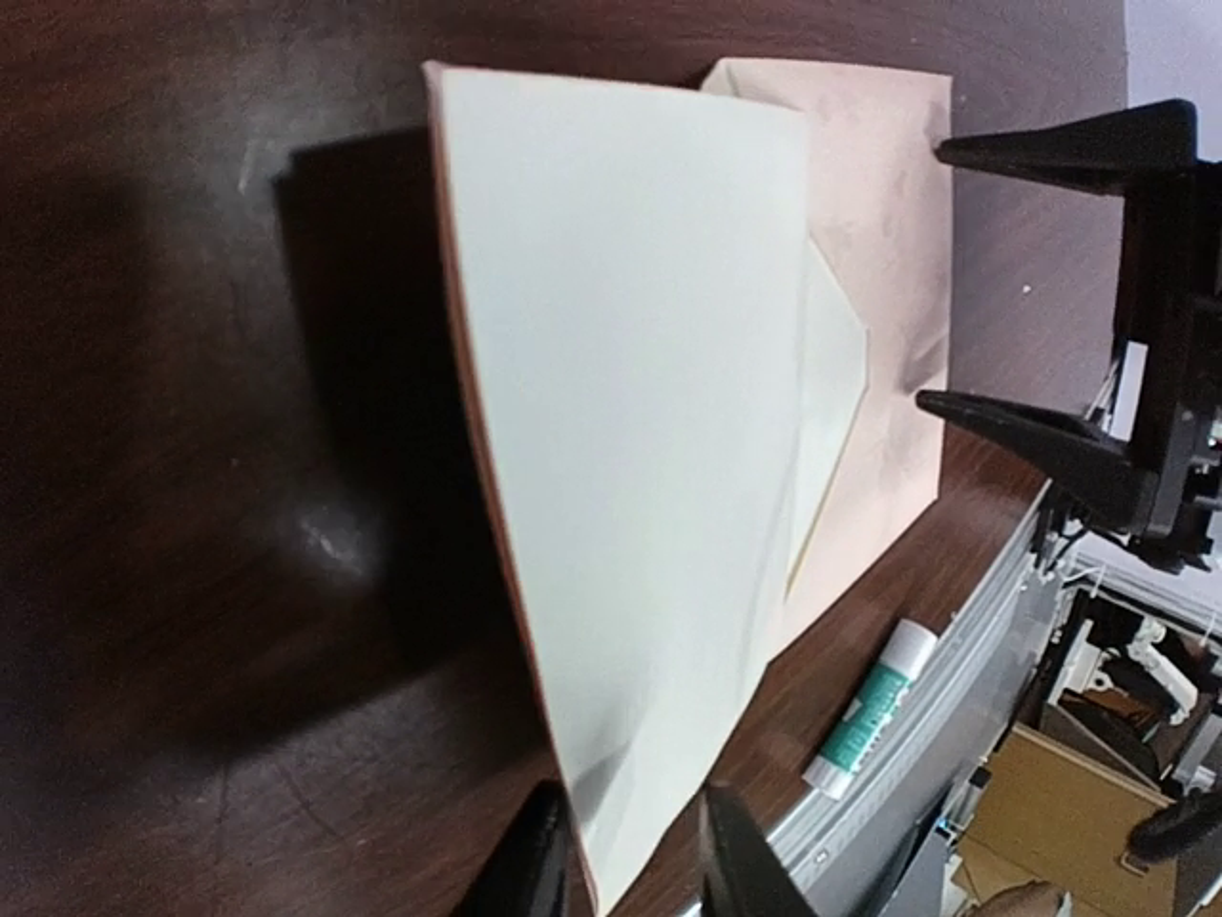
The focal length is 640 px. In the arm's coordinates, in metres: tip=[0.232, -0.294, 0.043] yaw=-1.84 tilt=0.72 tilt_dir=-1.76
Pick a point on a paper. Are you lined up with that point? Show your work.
Paper: at (881, 191)
Spot straight below the gripper: (502, 690)
Gap right in the image ≈ 0.120 m
Gap up in the image ≈ 0.099 m
Image right, in the arm's axes = (cos(yaw), sin(yaw)) = (cos(-1.84), sin(-1.84)) = (-0.266, -0.964)
Image up, in the arm's axes = (-sin(yaw), cos(yaw)) = (0.964, -0.266)
Move = gap right * image right + gap up * image up = 0.120 * (-0.266, -0.964) + 0.099 * (0.964, -0.266) = (0.064, -0.142) m
Goal = tip + move = (0.232, -0.294) + (0.064, -0.142) = (0.296, -0.436) m
Length of the move = sqrt(0.064^2 + (-0.142)^2) = 0.156 m
Lined up (within 0.02 m)? 0.156 >= 0.02, so no
